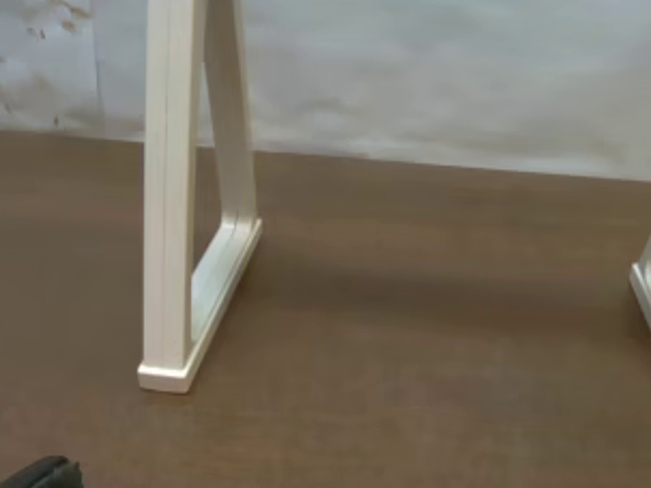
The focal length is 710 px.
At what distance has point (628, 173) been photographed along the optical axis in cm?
61.0

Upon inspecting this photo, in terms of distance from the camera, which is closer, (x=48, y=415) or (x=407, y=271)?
(x=48, y=415)

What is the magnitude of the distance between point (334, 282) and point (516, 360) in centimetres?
12.5

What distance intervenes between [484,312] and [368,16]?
0.885ft

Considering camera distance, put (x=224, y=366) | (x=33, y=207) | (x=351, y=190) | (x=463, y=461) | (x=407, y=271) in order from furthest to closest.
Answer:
(x=351, y=190) → (x=33, y=207) → (x=407, y=271) → (x=224, y=366) → (x=463, y=461)

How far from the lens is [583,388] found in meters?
0.375

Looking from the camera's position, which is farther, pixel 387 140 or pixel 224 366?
pixel 387 140

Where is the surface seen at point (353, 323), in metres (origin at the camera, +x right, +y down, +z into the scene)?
(0.017, 0.047, 0.416)

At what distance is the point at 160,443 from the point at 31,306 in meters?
0.136

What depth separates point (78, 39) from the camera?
0.590 meters

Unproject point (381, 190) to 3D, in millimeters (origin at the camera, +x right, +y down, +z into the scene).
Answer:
(46, -43, 567)

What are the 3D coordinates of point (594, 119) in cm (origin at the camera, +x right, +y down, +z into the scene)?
(23.1, -10.7, 59.0)

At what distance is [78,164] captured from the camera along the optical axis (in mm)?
579

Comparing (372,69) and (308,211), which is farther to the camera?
(372,69)

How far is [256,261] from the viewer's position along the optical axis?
47.0 centimetres

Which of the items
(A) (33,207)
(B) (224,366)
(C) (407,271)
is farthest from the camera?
(A) (33,207)

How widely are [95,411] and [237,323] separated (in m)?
0.095

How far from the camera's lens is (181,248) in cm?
32.5

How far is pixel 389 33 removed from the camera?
56.9cm

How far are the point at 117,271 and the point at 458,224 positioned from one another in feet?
0.797

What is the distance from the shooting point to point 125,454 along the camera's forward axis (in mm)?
325

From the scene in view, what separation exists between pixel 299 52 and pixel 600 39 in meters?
0.246

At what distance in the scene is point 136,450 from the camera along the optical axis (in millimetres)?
327
